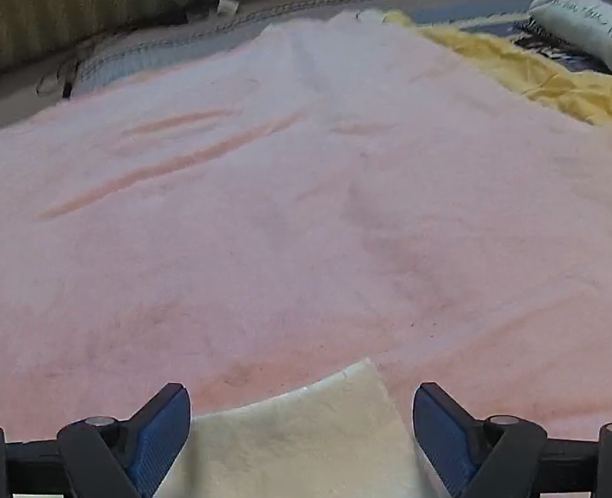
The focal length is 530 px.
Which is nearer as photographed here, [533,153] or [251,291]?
[251,291]

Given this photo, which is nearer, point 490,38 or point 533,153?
point 533,153

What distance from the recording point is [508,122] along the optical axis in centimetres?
38.7

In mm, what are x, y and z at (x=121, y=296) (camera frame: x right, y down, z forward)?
(-107, 27, 297)

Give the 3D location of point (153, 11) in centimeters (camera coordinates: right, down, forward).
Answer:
(-38.6, -60.4, 122.4)

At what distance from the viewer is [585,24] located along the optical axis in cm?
55.8

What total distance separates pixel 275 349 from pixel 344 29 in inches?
20.42

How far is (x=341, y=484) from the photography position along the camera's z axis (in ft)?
0.53

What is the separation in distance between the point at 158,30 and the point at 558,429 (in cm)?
120.5

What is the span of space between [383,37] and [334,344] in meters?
0.47

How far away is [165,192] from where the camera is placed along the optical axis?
38.6 cm

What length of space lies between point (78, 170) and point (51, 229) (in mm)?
91

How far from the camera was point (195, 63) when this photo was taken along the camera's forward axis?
0.64m

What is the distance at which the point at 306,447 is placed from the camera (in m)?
0.17

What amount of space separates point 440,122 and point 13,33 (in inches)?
48.39

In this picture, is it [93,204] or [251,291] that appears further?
[93,204]

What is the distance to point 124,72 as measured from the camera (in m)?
0.91

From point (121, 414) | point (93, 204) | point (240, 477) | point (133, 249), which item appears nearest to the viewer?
point (240, 477)

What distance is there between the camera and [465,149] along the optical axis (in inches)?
14.11

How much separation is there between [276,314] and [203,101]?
0.33 m

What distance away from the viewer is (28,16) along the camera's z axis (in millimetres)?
1139

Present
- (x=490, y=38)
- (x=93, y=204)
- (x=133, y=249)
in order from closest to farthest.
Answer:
(x=133, y=249) < (x=93, y=204) < (x=490, y=38)

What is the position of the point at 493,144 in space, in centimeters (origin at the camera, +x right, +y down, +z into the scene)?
(13.3, -7.5, 36.0)
